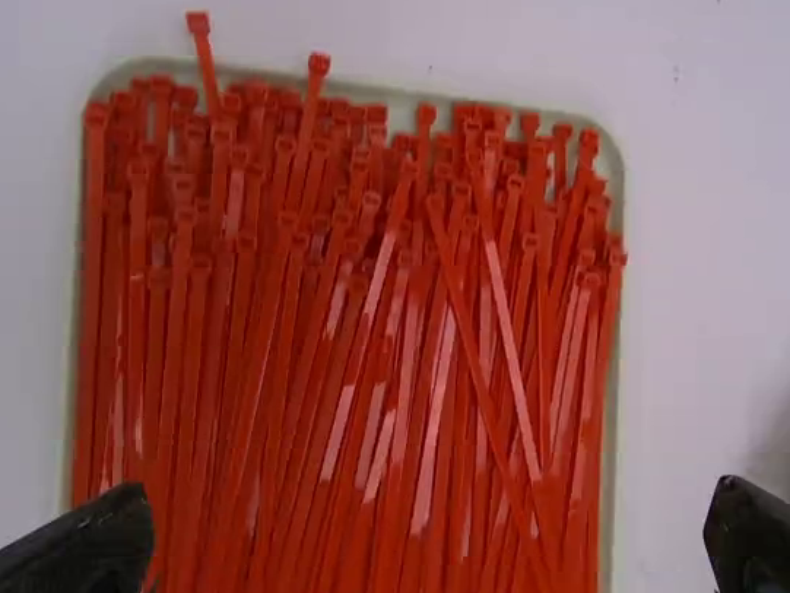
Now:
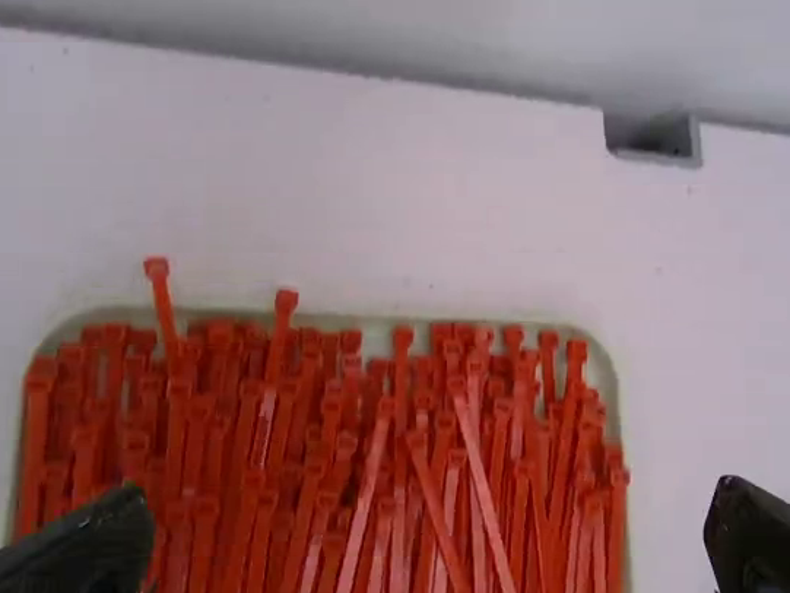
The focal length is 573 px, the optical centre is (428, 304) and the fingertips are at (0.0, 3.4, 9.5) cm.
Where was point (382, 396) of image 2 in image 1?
[405, 162]
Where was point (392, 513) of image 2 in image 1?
[409, 264]
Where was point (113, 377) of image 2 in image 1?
[160, 125]
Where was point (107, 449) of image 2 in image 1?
[158, 186]
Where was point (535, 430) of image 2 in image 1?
[543, 210]
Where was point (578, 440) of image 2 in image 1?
[583, 223]
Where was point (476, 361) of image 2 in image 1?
[494, 136]
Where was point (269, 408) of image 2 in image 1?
[302, 163]
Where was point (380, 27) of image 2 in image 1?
out of view
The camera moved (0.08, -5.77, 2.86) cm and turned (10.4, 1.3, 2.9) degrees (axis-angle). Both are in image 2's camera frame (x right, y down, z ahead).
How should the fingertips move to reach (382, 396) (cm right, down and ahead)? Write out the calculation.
Same point in image 1: (405, 162)
Lens distortion: small
Without the rotation = (405, 162) rotated by (-10.4, -1.3, -2.9) degrees = (388, 270)
Shift in y = 270 - 396 = -126 px
Pixels from centre = 270 - 304 = -34 px
Depth = (focal length * move down - pixels from centre * move ahead) / shift = (573 * (-5.77) - (-34) * 2.86) / (-126) = (-3306.21 - (-97.24)) / (-126) = -3208.97 / (-126) = 25.5 cm
Right of the camera = (x - centre x) * depth / focal length = (382 - 428) * 25.5 / 573 = -2.0 cm
Down from the camera = (y - centre y) * depth / focal length = (396 - 304) * 25.5 / 573 = 4.1 cm
Offset = (right, down, depth) - fingertips = (-2.0, 4.1, 25.5) - (0.0, 3.4, 9.5) = (-2.0, 0.7, 16.0) cm
Would the fingertips close on that exact spot? no
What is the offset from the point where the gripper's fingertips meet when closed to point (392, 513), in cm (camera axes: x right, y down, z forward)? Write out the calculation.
Same point in image 1: (409, 264)
Lens distortion: small
Without the rotation = (409, 264) rotated by (-10.4, -1.3, -2.9) degrees = (396, 370)
Shift in y = 370 - 513 = -143 px
Pixels from centre = 370 - 304 = 66 px
Depth = (focal length * move down - pixels from centre * move ahead) / shift = (573 * (-5.77) - 66 * 2.86) / (-143) = (-3306.21 - 188.76) / (-143) = -3494.97 / (-143) = 24.4 cm
Right of the camera = (x - centre x) * depth / focal length = (392 - 428) * 24.4 / 573 = -1.5 cm
Down from the camera = (y - centre y) * depth / focal length = (513 - 304) * 24.4 / 573 = 8.9 cm
Offset = (right, down, depth) - fingertips = (-1.5, 8.9, 24.4) - (0.0, 3.4, 9.5) = (-1.5, 5.5, 14.9) cm
Would the fingertips close on that exact spot? no
